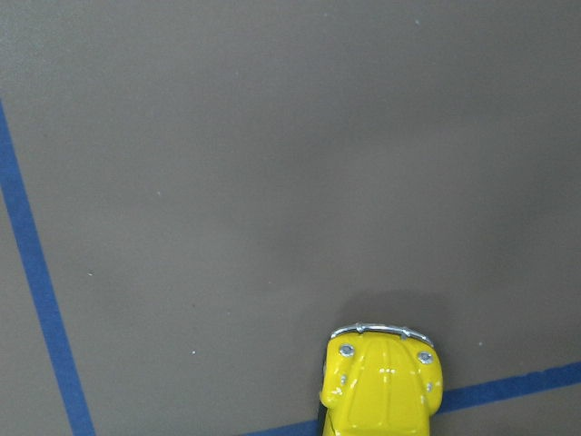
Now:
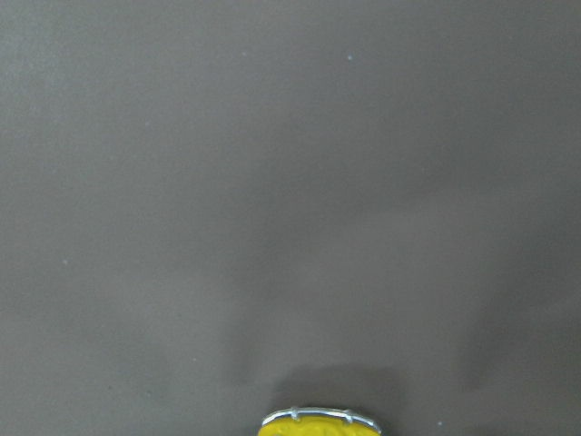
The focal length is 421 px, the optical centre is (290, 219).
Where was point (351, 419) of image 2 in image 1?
[408, 333]
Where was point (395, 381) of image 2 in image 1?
[443, 303]
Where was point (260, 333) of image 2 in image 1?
[328, 260]
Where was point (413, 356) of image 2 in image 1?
[459, 282]
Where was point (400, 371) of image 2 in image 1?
[448, 295]
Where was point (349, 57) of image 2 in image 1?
[416, 18]
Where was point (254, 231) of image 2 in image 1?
[327, 169]
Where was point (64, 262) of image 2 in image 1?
[159, 192]
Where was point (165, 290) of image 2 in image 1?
[247, 219]
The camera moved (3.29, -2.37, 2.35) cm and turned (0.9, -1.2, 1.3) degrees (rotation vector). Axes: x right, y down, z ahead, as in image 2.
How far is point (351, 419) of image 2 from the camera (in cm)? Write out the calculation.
Match in image 1: (408, 333)
Lens distortion: small
With the camera's turn undone = (408, 333) rotated by (-0.9, 1.2, -1.3) degrees = (421, 338)
Shift in y = 338 − 419 = -81 px
Pixels from centre = 338 − 219 = 119 px
Depth = (focal length × move down − pixels from centre × move ahead) / shift = (421 × (-2.37) − 119 × 2.35) / (-81) = (-997.77 − 279.65) / (-81) = -1277.42 / (-81) = 15.8 cm
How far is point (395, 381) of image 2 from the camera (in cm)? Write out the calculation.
Match in image 1: (443, 303)
Lens distortion: small
With the camera's turn undone = (443, 303) rotated by (-0.9, 1.2, -1.3) degrees = (456, 307)
Shift in y = 307 − 381 = -74 px
Pixels from centre = 307 − 219 = 88 px
Depth = (focal length × move down − pixels from centre × move ahead) / shift = (421 × (-2.37) − 88 × 2.35) / (-74) = (-997.77 − 206.8) / (-74) = -1204.57 / (-74) = 16.3 cm
